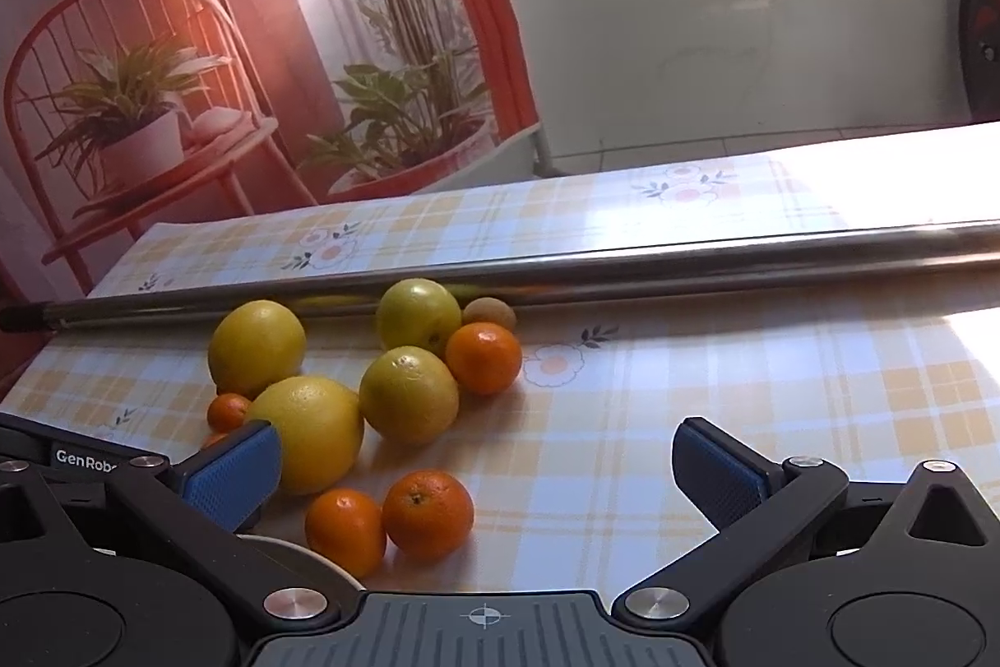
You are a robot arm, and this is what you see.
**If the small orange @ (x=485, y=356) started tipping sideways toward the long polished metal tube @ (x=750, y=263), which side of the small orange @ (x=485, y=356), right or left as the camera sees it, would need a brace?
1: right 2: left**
1

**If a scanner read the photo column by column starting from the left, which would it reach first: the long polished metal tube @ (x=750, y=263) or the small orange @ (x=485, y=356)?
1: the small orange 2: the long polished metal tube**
1

